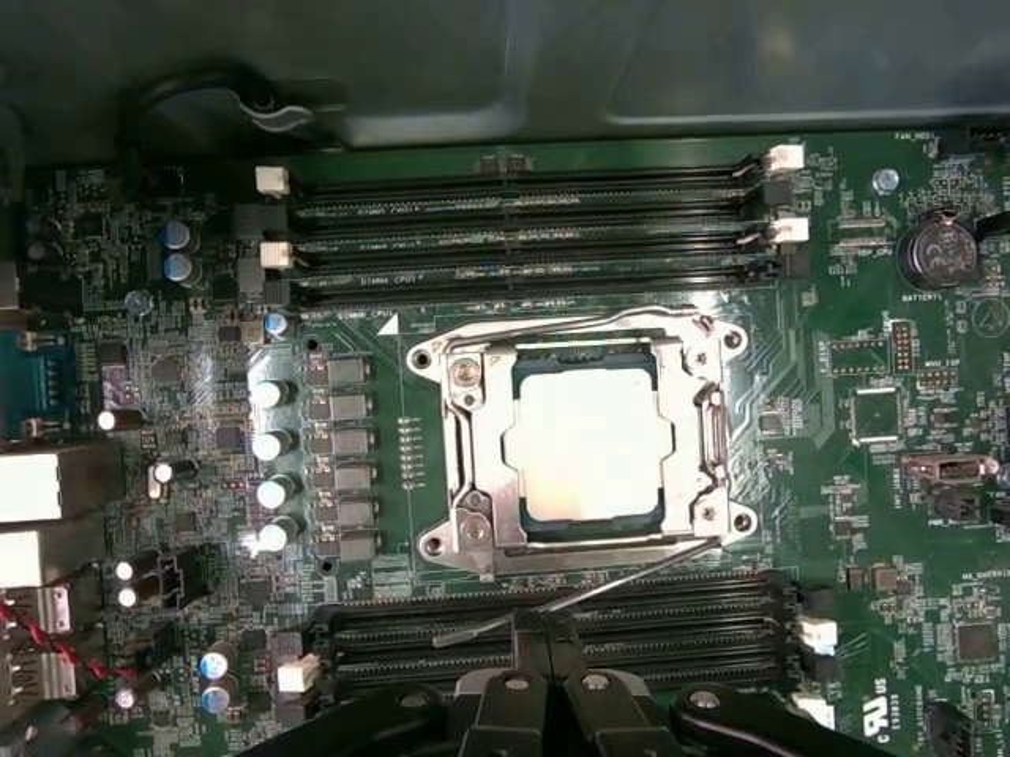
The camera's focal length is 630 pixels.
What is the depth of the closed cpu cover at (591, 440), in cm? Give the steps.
True span ≈ 8.3 cm
Opposite edges: (445, 454), (724, 428)
Apparent span = √((724 - 445)² + (454 - 428)²) = 280 px
Distance = focal length · true span / apparent span = 630 · 8.3 / 280 = 18.7 cm
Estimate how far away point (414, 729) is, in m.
0.096
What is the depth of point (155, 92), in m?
0.143
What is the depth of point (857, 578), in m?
0.191
